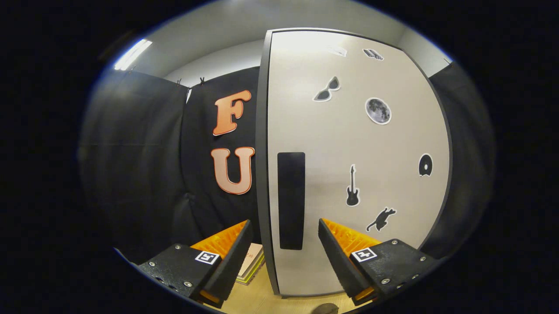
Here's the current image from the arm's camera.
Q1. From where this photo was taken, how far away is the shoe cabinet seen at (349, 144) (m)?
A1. 0.163 m from the camera.

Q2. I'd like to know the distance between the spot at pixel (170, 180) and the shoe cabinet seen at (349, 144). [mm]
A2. Just about 1091 mm.

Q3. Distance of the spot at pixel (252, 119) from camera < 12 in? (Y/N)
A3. N.

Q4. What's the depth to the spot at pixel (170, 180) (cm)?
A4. It's roughly 78.2 cm from the lens.

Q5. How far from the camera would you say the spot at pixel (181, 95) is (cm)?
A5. Its depth is about 84.5 cm.

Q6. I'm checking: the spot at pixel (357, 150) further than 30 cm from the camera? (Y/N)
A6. N.

